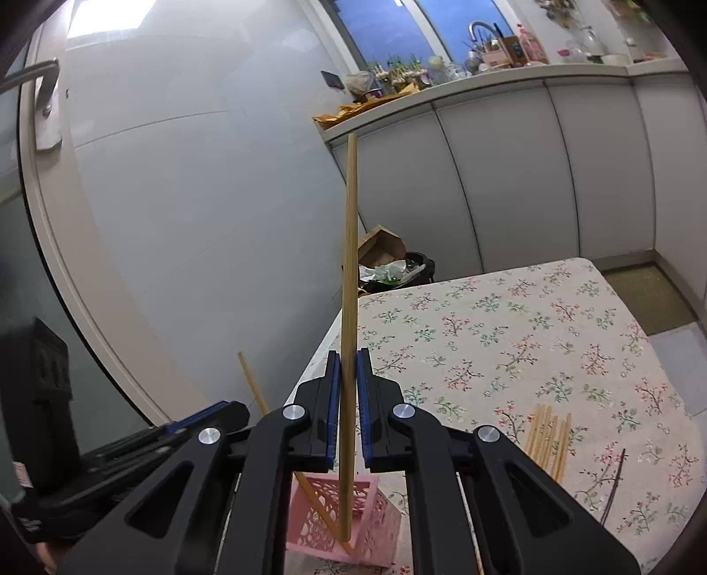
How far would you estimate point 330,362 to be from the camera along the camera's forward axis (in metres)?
0.11

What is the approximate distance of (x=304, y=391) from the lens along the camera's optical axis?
0.09 metres

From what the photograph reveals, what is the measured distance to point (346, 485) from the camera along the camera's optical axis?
0.322 feet

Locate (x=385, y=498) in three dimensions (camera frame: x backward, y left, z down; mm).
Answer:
(-188, -32, 180)

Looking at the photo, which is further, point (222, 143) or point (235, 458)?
point (222, 143)

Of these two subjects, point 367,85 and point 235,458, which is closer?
point 235,458

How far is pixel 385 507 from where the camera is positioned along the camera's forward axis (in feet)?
0.60

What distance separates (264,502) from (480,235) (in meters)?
0.97

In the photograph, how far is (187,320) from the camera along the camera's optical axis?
1.394 ft

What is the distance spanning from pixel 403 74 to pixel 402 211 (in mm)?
863

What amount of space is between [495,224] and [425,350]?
0.63 m

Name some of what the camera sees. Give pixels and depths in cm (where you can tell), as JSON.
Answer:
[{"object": "pink basket", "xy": [380, 527], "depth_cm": 16.4}, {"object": "upright chopstick", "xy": [349, 274]}]

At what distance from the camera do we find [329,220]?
0.84 meters

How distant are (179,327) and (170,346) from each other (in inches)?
1.50

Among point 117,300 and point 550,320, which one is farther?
point 550,320

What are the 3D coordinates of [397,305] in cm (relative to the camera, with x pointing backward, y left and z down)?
(-57.1, -10.3, 2.7)

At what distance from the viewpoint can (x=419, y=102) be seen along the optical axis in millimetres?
678

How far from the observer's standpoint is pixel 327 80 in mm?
965
